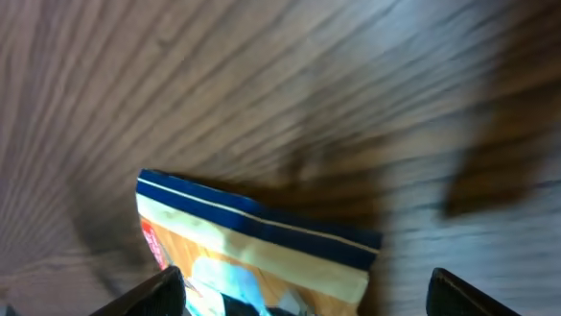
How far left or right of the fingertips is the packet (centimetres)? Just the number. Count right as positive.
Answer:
-1.0
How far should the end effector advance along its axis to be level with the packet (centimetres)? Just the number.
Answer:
0.9
